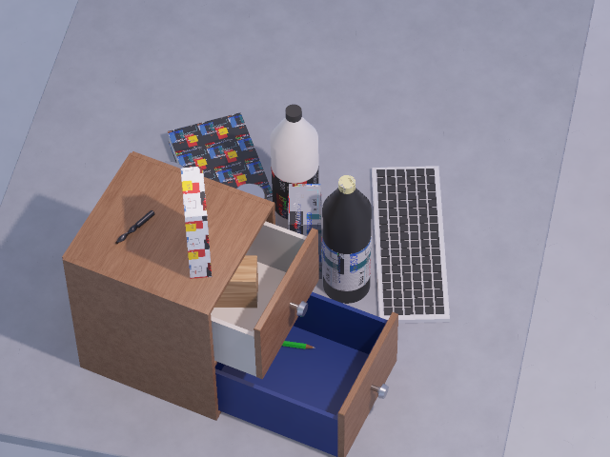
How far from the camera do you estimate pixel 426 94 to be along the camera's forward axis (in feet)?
14.971

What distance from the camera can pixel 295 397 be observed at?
13.541ft

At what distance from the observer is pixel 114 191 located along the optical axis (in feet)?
13.142

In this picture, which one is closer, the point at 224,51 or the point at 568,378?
the point at 224,51

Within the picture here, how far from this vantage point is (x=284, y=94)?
4.568 m

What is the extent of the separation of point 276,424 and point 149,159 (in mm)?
518

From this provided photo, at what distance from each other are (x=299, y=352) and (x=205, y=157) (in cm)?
47.6

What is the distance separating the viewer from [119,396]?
13.609 ft

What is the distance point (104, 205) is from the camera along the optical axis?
3.988 m

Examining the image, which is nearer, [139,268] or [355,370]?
[139,268]

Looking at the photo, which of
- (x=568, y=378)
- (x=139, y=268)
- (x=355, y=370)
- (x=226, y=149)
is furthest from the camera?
(x=568, y=378)

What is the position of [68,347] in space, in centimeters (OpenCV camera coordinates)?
(-43.3, 21.7, 421.4)

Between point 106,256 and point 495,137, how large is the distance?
94.0cm

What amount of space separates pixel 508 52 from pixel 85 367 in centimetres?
110.4

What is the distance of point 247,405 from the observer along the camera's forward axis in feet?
13.306

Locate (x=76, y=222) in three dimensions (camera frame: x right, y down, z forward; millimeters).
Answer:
(-435, -12, 4385)

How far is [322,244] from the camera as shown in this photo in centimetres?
419.2

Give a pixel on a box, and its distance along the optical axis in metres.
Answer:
(196, 222), 3.767 metres

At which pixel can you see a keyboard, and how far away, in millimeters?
[410, 244], 4326 millimeters
